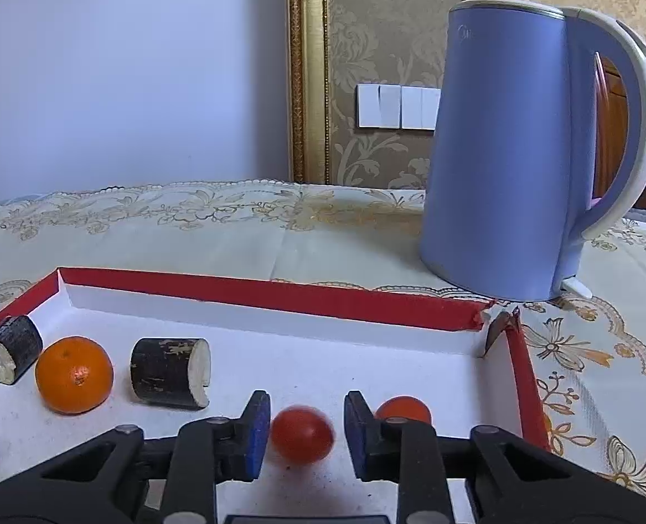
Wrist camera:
Pixel (201, 95) has a depth from the camera of 822 millimeters.
In camera coordinates, pixel (129, 336) has a depth of 251 millimeters.
Seen from the camera, pixel (326, 0) lies at a depth of 688 millimeters.
Along the camera's viewing axis, pixel (575, 285) is 287 millimeters out.
Pixel (507, 12) is at a depth of 233 millimeters.
Comparing pixel (195, 518) with pixel (384, 66), the object at greater depth is pixel (384, 66).
